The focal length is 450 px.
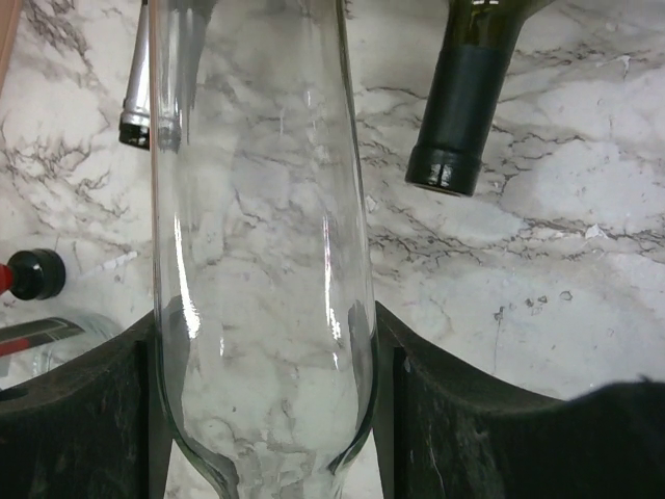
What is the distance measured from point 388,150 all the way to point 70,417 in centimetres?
24.4

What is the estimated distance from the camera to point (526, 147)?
0.859 ft

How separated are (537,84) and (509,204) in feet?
0.221

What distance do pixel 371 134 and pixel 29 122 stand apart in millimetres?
278

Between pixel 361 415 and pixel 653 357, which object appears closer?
pixel 361 415

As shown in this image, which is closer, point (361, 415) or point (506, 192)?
point (361, 415)

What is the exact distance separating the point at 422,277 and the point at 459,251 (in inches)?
1.04

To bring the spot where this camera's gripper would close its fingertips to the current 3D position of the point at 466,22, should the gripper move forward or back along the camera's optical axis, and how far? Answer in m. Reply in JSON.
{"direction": "forward", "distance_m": 0.036}

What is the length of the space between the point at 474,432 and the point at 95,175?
1.142ft

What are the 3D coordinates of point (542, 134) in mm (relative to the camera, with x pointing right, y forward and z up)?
(116, 260, 64)

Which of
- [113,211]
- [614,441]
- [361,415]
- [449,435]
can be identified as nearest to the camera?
[614,441]

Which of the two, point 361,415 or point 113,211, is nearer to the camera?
point 361,415

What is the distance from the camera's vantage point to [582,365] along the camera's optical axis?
259 millimetres

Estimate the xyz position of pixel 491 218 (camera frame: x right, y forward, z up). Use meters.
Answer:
(0.091, 0.267, 0.018)

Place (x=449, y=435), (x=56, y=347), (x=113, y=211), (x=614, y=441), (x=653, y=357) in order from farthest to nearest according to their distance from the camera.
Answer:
(x=113, y=211), (x=56, y=347), (x=653, y=357), (x=449, y=435), (x=614, y=441)

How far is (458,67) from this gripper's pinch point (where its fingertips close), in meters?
0.121

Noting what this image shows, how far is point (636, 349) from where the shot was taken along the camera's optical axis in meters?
0.253

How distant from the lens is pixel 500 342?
0.268 metres

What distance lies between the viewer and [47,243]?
343mm

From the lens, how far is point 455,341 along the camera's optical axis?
10.79 inches

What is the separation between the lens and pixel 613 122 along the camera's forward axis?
0.252 meters

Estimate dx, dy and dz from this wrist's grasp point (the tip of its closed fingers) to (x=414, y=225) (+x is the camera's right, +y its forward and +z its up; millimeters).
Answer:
(67, 129, 34)

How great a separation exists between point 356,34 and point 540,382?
9.16 inches

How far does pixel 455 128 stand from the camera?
18.5cm

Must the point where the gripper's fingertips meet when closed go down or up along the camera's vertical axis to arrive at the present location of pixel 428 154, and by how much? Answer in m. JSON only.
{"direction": "up", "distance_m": 0.059}

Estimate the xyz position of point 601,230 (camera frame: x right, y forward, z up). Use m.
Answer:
(0.144, 0.255, 0.010)

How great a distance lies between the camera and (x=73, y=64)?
0.332m
